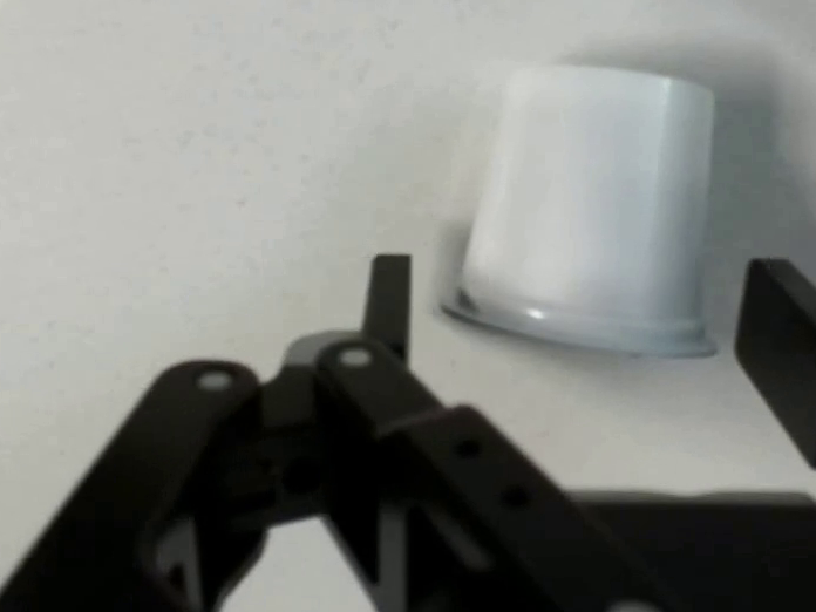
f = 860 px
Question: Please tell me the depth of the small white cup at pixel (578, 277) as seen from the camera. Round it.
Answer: Looking through the camera, the small white cup at pixel (578, 277) is about 0.15 metres away.

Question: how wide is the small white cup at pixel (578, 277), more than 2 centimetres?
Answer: yes

